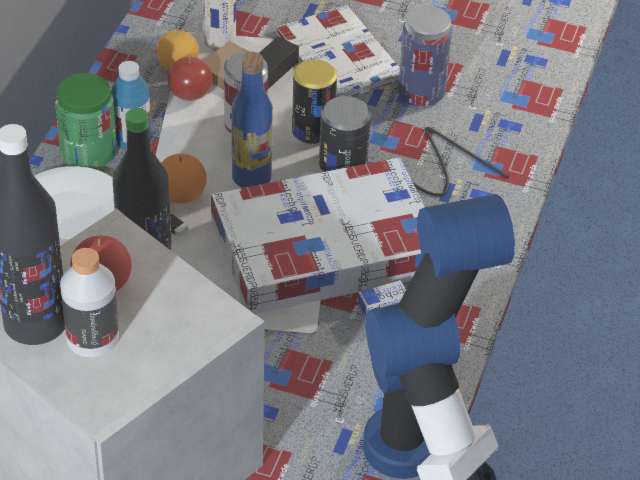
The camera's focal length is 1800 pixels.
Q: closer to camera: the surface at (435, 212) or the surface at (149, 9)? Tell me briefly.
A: The surface at (435, 212), by the look of it.
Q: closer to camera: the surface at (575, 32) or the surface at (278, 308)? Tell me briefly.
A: The surface at (278, 308), by the look of it.
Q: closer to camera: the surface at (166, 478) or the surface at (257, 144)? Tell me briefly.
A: The surface at (166, 478), by the look of it.
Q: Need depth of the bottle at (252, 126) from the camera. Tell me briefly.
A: Roughly 2.60 meters from the viewpoint.
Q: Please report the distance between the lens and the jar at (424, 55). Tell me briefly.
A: Somewhere near 2.75 meters.
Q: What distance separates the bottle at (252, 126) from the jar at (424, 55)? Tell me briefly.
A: Estimated: 0.32 meters.
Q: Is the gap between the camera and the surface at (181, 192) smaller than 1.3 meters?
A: nope
